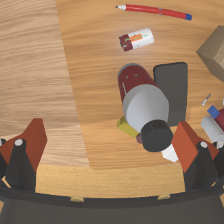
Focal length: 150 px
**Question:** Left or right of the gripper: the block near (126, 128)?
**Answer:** right

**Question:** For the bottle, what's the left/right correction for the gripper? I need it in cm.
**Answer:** 3.6 cm right

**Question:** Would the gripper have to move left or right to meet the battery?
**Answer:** right

